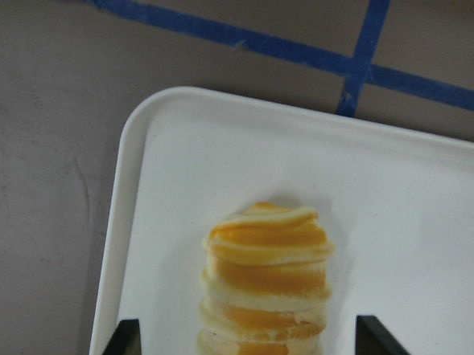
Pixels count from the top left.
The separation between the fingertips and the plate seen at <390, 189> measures 10.8 centimeters.
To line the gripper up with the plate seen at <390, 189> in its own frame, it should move 8.1 centimeters to the right and 5.5 centimeters up.
